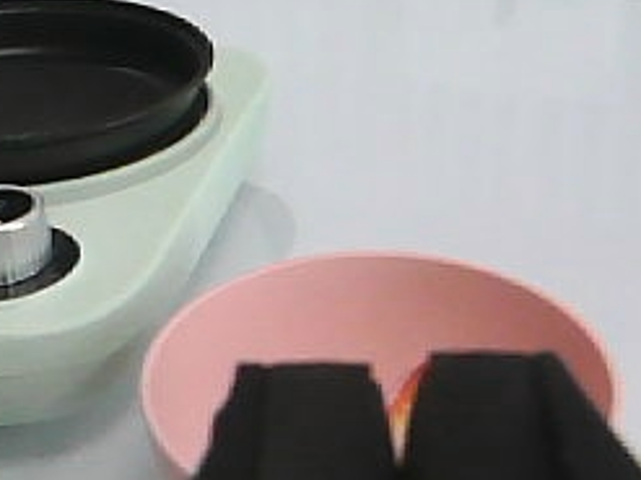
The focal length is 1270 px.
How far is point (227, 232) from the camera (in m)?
0.548
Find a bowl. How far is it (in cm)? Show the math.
Location: (385, 310)
Endpoints: (142, 384), (581, 318)
Size in pixels = sqrt((581 - 142)^2 + (384 - 318)^2) = 444 px
True size: about 13.5 cm
Distance = focal length * true size / size in pixels = 1270 * 13.5 / 444 = 38.6 cm
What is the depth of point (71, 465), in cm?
40.6
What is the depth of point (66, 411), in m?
0.395
